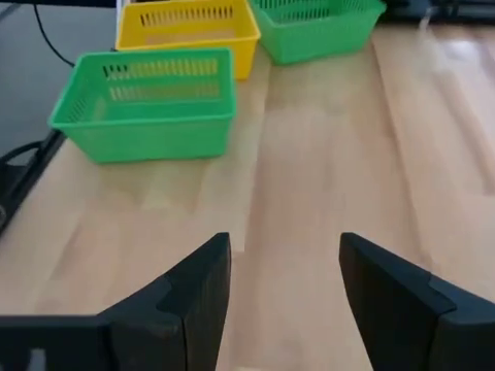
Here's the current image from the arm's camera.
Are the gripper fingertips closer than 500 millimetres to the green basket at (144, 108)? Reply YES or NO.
YES.
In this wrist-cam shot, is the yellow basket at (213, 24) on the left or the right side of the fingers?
Left, as far as I can tell.
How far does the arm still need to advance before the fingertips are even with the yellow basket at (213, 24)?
Roughly 397 millimetres.
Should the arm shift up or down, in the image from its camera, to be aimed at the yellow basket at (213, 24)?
It's up.
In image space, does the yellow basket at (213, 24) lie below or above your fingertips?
The yellow basket at (213, 24) appears above the fingertips in the image.
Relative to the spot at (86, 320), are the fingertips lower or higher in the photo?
In the photo, the fingertips appear higher than the spot at (86, 320).
